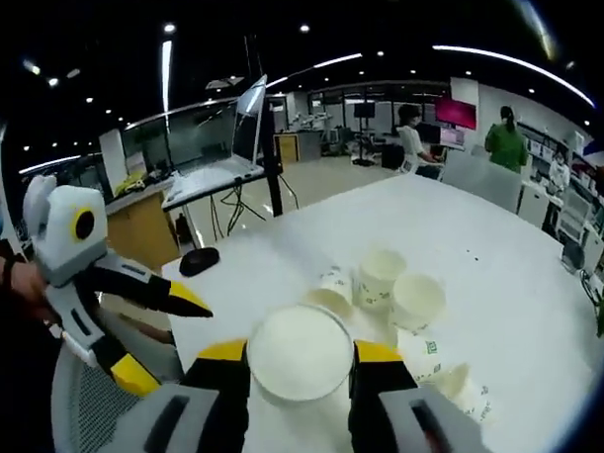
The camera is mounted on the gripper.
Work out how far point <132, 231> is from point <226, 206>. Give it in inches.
roughly 56 inches

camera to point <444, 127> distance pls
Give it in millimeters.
roughly 2008 millimeters

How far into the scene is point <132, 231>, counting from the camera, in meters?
roughly 1.29 meters

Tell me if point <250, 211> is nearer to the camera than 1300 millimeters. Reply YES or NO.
NO

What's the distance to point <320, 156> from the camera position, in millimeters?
roughly 4645 millimeters

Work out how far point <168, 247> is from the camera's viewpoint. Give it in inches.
roughly 60 inches

